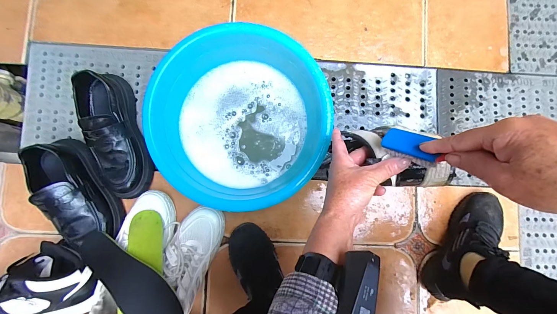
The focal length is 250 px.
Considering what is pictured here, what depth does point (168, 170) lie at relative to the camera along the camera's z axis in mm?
473

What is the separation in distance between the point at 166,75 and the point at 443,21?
673 mm

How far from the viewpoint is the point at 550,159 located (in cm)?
18.7

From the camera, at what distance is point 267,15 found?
62.2cm

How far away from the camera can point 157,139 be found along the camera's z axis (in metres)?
0.48

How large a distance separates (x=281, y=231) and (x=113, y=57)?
595 millimetres

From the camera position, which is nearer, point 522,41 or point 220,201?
point 220,201

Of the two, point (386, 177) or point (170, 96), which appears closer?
point (386, 177)

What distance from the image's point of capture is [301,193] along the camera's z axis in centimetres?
62.1

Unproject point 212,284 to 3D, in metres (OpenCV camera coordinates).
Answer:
(-0.160, 0.309, 0.599)

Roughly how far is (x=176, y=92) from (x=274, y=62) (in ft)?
0.71

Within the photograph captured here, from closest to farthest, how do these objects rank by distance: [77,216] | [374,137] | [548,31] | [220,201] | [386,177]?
[386,177] < [374,137] < [220,201] < [77,216] < [548,31]

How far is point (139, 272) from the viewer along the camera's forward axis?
509mm

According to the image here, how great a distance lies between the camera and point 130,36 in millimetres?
608

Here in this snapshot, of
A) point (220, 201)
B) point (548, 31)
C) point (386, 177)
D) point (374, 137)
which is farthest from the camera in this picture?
point (548, 31)

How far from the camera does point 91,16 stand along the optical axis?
606 mm

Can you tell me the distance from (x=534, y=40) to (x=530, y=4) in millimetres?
94

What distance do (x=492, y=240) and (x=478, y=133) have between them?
427 mm

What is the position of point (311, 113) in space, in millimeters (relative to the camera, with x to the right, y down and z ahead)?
(72, -93, 535)

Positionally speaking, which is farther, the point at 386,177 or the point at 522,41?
the point at 522,41

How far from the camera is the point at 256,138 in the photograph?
1.842ft

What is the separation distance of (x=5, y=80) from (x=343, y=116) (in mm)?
826

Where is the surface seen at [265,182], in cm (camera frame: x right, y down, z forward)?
(-2.9, 5.6, 55.3)
